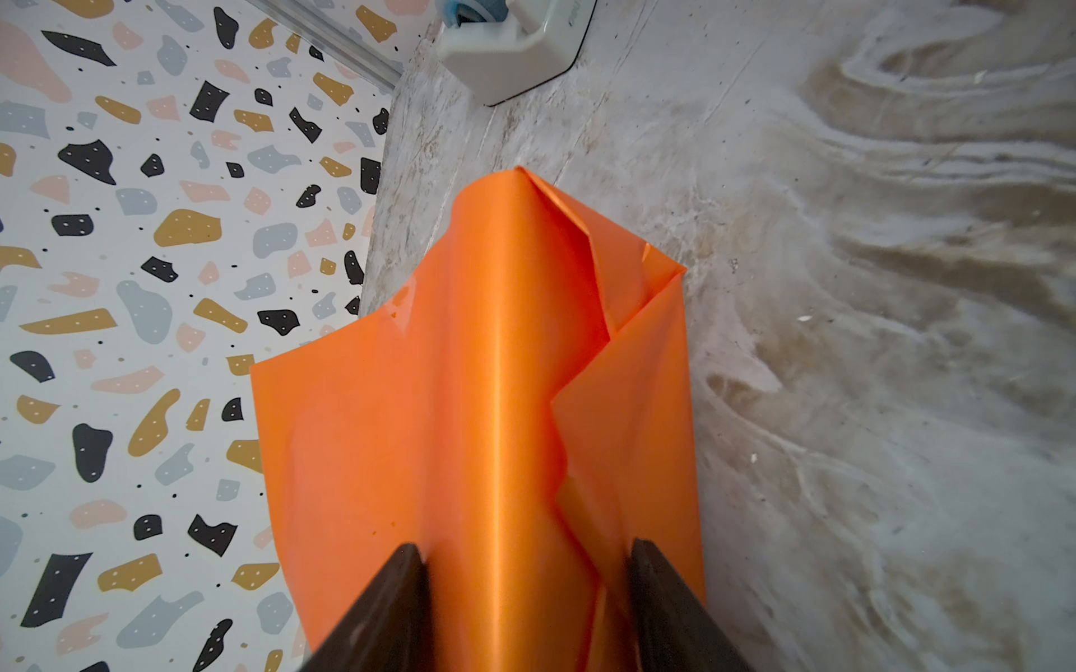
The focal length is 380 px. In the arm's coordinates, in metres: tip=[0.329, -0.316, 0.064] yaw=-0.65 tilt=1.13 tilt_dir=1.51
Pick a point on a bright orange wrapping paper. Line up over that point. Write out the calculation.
Bright orange wrapping paper: pixel (479, 425)
Spot straight below the gripper: (654, 549)
Offset right in the image ≈ 0.018 m (measured in the arm's xy plane; from this camera angle, the point appears left of the landing spot)
Offset up in the image ≈ 0.025 m
Image right, in the arm's axes = (cos(yaw), sin(yaw)) = (cos(-0.65), sin(-0.65)) = (0.796, -0.605)
Image up, in the arm's axes = (-sin(yaw), cos(yaw)) = (0.605, 0.796)
Move = offset right × image right + offset up × image up = 0.018 × (0.796, -0.605) + 0.025 × (0.605, 0.796) = (0.029, 0.009) m
Goal = tip + move = (0.329, -0.316) + (0.029, 0.009) = (0.358, -0.307) m
Length of the move = √(0.029² + 0.009²) = 0.030 m
Already lined up (within 0.02 m)? 0.030 ≥ 0.02, so no
